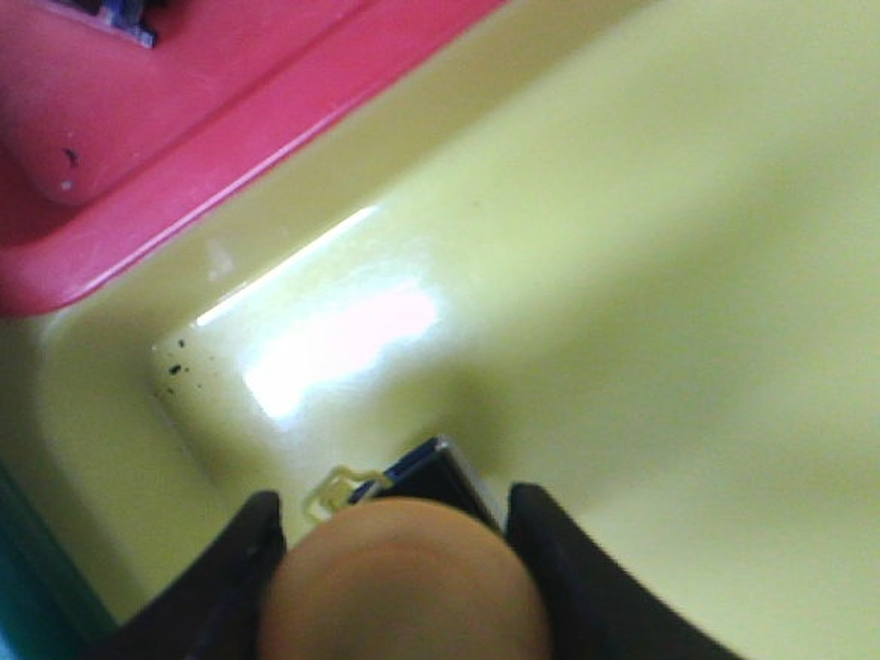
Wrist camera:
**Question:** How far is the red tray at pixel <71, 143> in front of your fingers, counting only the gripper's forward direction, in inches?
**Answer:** The forward distance from the fingertips along the approach axis to the red tray at pixel <71, 143> is 3.4 in.

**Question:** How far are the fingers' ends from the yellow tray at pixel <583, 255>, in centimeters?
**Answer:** From the fingertips, the distance to the yellow tray at pixel <583, 255> comes to 8.5 cm.

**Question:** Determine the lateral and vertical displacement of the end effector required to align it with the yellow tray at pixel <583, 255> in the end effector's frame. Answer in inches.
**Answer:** To line the gripper up with the yellow tray at pixel <583, 255> in its own frame, it should move 1.6 in right and 1.2 in up.

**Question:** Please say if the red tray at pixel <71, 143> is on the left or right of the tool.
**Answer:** To reach the red tray at pixel <71, 143>, the hand has to go left.

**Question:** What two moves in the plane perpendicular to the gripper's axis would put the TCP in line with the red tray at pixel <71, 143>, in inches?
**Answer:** Aligning the claw with the red tray at pixel <71, 143> in the end effector's frame takes 3.2 in left and 2.1 in up.

